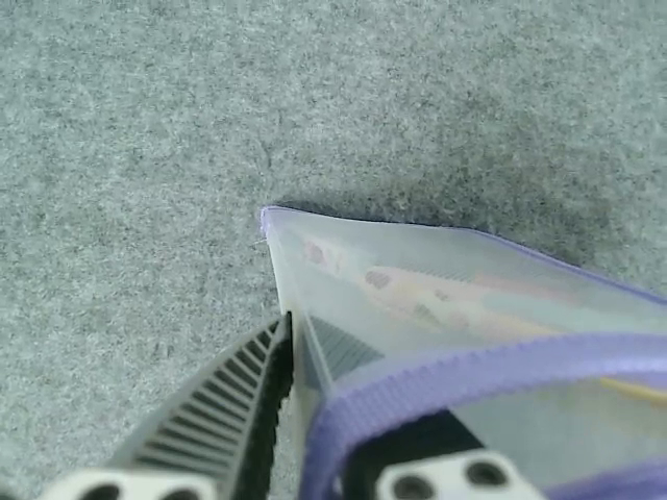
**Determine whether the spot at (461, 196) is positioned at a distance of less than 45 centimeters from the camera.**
Yes

